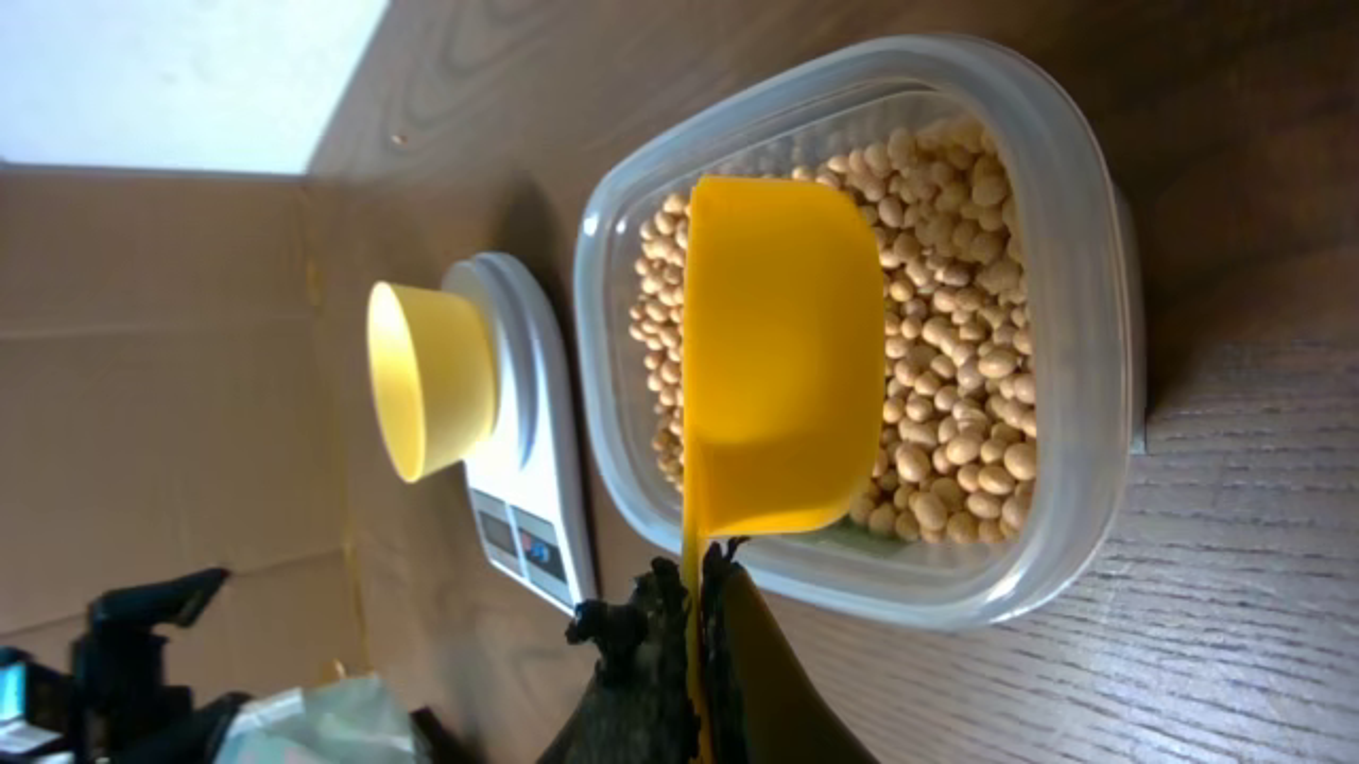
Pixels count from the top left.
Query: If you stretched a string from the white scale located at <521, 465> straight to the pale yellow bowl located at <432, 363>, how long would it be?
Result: about 84 millimetres
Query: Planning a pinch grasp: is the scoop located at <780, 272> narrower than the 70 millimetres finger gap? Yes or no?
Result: yes
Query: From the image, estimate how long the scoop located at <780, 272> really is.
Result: about 55 millimetres
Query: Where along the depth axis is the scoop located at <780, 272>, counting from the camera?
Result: about 101 millimetres
